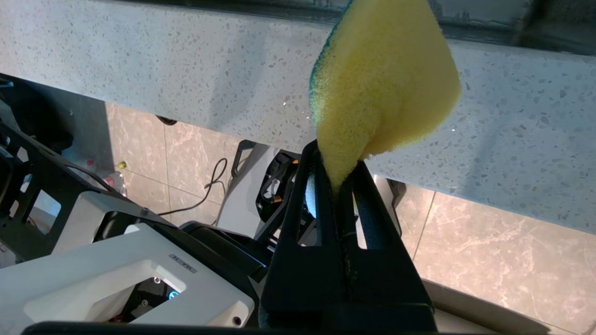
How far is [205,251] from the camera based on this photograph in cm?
45.0

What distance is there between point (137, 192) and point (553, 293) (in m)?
1.933

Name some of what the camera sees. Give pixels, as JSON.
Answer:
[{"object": "sponge", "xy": [385, 79]}]

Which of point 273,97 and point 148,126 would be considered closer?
point 273,97

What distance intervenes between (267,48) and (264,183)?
33.86 inches

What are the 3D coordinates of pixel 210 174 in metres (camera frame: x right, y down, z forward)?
(-0.421, 0.034, 1.527)

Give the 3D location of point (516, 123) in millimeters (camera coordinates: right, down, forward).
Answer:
(135, -27, 194)

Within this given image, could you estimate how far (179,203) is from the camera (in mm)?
1684

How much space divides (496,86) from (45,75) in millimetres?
453

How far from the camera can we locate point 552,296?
106.0cm

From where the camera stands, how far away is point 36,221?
18.66 inches

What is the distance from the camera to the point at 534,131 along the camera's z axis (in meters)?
0.192

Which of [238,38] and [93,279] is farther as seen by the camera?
[93,279]

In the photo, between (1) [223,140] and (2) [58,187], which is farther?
(1) [223,140]

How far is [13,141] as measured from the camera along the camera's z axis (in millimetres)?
483

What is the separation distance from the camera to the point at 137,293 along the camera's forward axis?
43.9 centimetres

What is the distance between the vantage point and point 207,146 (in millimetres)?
1474

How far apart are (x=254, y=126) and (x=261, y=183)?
824 mm
